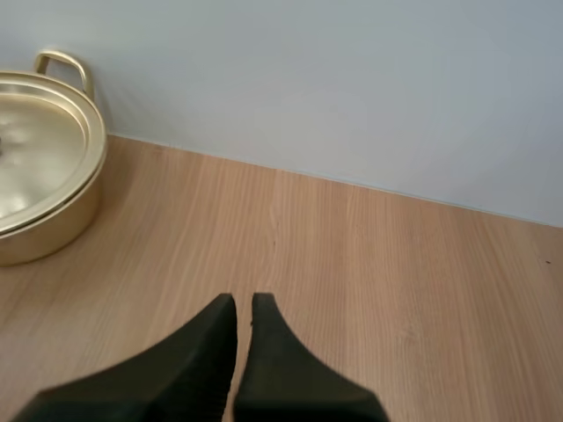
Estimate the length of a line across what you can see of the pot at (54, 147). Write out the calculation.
Physical size ~ 17.4 cm
Edge pixels: (53, 51), (53, 251)
Size in pixels = 251 - 51 = 200 px
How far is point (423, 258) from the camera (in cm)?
35.5
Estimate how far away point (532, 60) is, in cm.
25.6
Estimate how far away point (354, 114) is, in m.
0.317
